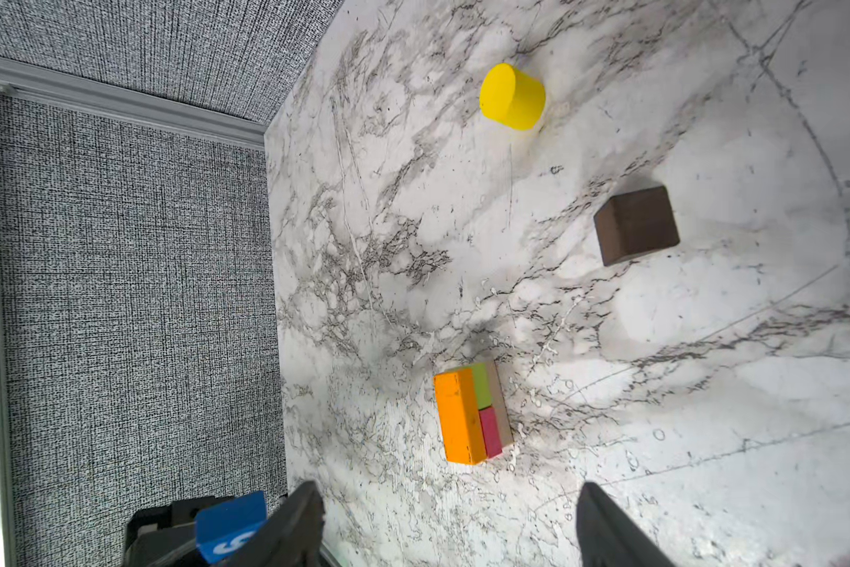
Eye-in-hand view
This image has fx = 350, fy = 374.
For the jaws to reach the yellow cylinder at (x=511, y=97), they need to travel 40 millimetres to the right, 96 millimetres up and 176 millimetres forward.
